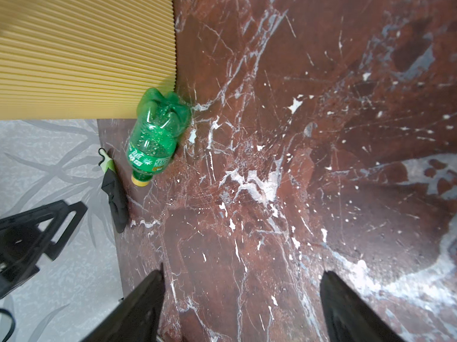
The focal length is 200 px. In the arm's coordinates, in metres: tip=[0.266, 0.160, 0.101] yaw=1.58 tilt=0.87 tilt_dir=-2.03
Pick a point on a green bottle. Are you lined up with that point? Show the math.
Green bottle: at (159, 132)
Spot straight below the gripper: (323, 223)
Error right in the picture ≈ -0.188 m
Error up in the picture ≈ 0.069 m
Picture right, in the arm's axes = (cos(yaw), sin(yaw)) = (cos(1.58), sin(1.58)) = (-0.009, 1.000)
Picture up, in the arm's axes = (-sin(yaw), cos(yaw)) = (-1.000, -0.009)
Move = error right × picture right + error up × picture up = -0.188 × (-0.009, 1.000) + 0.069 × (-1.000, -0.009) = (-0.067, -0.189) m
New position = tip + move = (0.266, 0.160) + (-0.067, -0.189) = (0.199, -0.029) m
Distance to move = √((-0.067)² + (-0.189)²) = 0.201 m
Lined up (within 0.02 m)? 0.201 ≥ 0.02, so no
